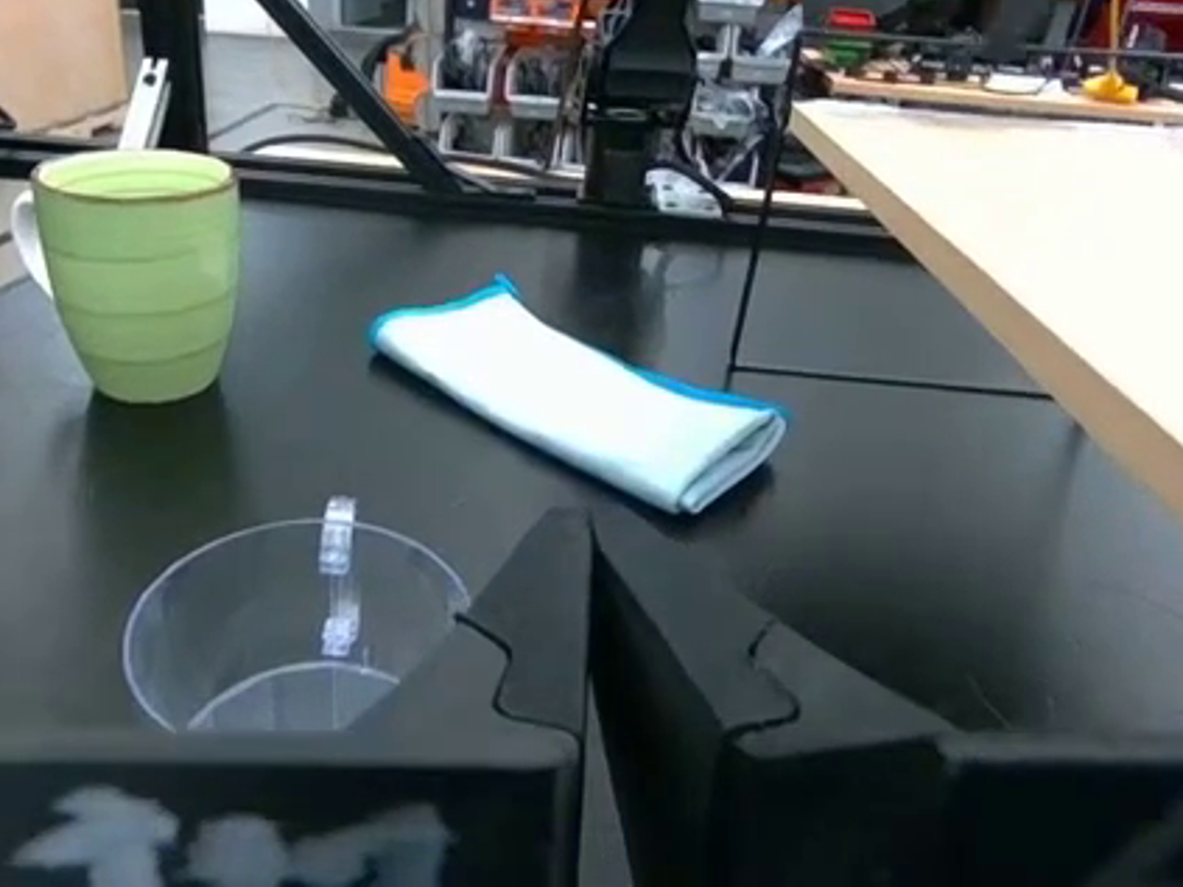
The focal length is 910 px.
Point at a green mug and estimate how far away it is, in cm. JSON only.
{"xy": [127, 216], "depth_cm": 39.0}
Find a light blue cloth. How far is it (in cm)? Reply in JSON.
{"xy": [667, 437], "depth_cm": 41.9}
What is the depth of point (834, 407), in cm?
47.6
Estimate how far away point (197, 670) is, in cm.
29.7
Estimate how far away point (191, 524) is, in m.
0.37
